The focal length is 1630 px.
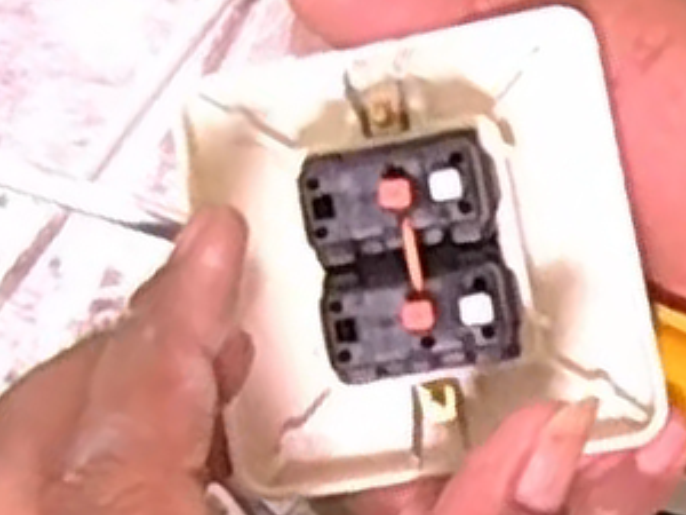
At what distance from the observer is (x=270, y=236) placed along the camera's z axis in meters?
0.31

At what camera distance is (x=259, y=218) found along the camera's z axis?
0.31 metres

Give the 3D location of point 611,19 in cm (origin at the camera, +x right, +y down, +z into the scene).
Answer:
(5.1, -4.5, 30.7)

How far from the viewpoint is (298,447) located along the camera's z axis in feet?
1.02

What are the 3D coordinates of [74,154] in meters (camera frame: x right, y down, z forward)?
(-0.274, -0.105, 1.647)

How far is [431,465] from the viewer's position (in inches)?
11.87

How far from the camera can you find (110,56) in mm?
1693

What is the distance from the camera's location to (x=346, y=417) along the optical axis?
310 mm

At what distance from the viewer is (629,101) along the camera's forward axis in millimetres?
311

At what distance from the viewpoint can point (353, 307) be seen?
0.916ft

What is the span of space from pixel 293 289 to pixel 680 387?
0.08 m

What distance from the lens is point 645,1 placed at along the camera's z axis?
1.008ft

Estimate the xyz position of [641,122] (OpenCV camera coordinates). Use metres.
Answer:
(0.057, -0.026, 0.312)
